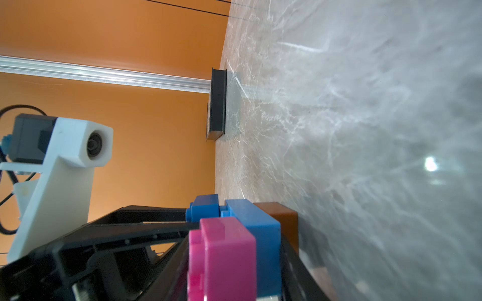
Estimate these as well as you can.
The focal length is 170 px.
Tell me the sideways offset of the blue brick seen at x=203, y=208 relative to the end effector. (in millimeters) Reply in plain English.
Measured sideways from the fingers, the position of the blue brick seen at x=203, y=208 is 25 mm left.

How far past the fingertips, in the pointing direction, is the blue brick seen at x=203, y=208? (in millimeters) Reply in plain English.
Along the gripper's pointing direction, the blue brick seen at x=203, y=208 lies ahead of the fingertips by 31 mm.

